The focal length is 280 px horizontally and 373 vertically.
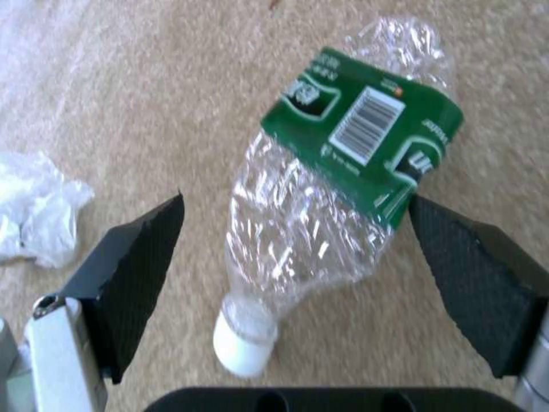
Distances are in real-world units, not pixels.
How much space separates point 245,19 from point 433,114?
0.664 feet

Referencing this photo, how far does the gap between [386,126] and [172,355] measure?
6.73 inches

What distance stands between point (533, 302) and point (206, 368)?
16.1 cm

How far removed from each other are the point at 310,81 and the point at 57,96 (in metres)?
0.474

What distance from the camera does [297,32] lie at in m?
0.224

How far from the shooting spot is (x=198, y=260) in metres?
0.202

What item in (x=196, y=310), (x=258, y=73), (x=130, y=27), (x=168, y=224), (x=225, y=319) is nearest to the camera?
(x=168, y=224)

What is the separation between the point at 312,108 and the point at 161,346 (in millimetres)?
160

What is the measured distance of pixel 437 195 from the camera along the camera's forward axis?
13.9cm

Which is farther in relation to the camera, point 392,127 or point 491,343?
point 392,127

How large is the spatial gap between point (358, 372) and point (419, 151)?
3.23 inches

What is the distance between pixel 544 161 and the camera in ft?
0.404

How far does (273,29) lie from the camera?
0.782ft

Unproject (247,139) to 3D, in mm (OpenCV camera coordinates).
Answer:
(-21, -38, 215)

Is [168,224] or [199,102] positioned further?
[199,102]

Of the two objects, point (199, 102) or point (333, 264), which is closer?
point (333, 264)

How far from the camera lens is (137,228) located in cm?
9.2

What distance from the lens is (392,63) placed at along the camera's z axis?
143 mm

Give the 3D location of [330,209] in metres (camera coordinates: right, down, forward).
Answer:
(0.025, 0.002, 0.123)

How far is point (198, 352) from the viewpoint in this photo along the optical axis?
179 mm

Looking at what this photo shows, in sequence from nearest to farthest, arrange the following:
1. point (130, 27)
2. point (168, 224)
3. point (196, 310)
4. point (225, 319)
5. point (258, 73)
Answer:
1. point (168, 224)
2. point (225, 319)
3. point (196, 310)
4. point (258, 73)
5. point (130, 27)

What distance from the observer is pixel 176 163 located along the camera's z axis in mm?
248

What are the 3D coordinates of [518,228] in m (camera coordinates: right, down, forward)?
(0.108, 0.008, 0.120)
